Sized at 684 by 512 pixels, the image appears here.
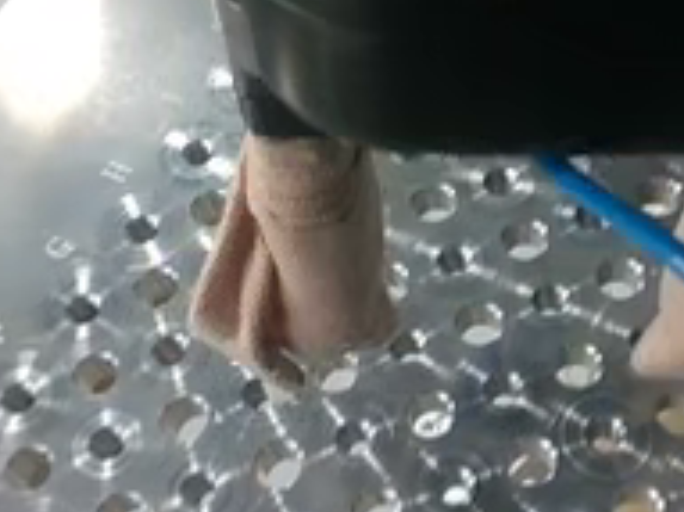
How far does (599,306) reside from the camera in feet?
0.66

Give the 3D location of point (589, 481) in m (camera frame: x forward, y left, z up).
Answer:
(0.185, -0.043, -0.039)

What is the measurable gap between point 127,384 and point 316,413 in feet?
0.12

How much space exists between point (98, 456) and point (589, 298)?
0.09 meters

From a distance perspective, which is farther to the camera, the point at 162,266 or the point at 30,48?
the point at 30,48

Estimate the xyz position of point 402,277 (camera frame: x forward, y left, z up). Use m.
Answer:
(0.211, -0.012, -0.004)

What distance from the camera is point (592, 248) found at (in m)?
0.21

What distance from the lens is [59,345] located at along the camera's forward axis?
0.21 m

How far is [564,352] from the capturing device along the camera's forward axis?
197mm

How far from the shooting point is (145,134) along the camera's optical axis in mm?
236

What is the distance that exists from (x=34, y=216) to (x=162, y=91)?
0.124ft

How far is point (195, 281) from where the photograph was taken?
21.7cm

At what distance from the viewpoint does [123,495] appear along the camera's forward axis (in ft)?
0.65

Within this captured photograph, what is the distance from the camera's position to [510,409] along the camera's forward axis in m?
0.19

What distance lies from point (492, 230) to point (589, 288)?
22mm

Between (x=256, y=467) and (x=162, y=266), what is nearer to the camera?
(x=256, y=467)

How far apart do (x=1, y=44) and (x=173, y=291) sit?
3.07 inches

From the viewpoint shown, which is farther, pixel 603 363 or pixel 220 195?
pixel 220 195

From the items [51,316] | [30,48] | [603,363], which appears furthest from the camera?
[30,48]

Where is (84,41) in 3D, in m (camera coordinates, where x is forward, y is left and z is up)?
(0.250, 0.057, 0.048)

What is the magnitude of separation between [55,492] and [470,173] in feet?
0.32

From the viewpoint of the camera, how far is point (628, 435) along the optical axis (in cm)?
18.8

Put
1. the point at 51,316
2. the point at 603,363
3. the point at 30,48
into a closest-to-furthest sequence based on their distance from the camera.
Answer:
the point at 603,363 → the point at 51,316 → the point at 30,48
